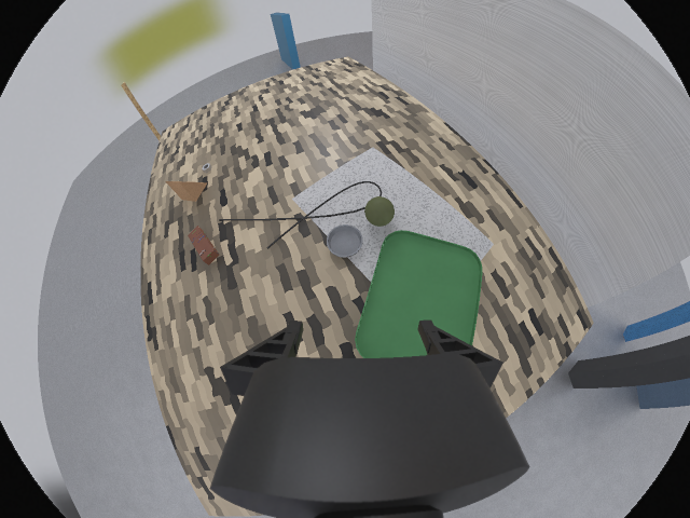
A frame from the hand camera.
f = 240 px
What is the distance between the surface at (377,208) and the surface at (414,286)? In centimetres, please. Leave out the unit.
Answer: 15
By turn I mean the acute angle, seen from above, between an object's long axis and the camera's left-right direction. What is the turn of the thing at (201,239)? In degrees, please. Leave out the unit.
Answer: 44
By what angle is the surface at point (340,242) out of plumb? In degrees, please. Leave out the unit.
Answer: 90
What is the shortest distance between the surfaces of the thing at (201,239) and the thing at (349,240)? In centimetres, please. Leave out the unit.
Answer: 24
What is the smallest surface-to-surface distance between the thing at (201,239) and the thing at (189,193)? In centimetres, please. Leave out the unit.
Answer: 11
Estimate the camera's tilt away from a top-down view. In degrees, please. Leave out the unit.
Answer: 24
